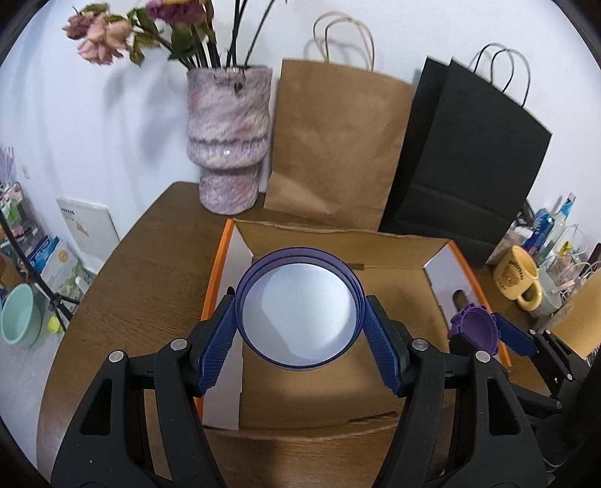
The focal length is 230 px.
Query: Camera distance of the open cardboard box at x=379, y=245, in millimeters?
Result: roughly 303 mm
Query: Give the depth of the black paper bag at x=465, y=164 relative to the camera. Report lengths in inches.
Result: roughly 10.3 in
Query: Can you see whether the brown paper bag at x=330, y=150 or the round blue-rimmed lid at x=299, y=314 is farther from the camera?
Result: the brown paper bag
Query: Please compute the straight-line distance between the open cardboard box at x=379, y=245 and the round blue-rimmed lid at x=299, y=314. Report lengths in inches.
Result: roughly 8.7 in
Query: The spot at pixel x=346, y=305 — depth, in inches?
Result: roughly 4.5 in
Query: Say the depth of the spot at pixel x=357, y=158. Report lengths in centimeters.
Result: roughly 32.4 cm
